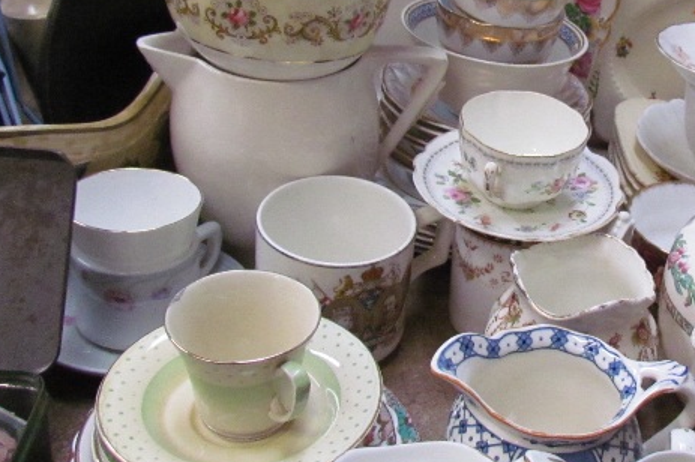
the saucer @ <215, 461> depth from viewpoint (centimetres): 68
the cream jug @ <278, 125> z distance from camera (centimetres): 82
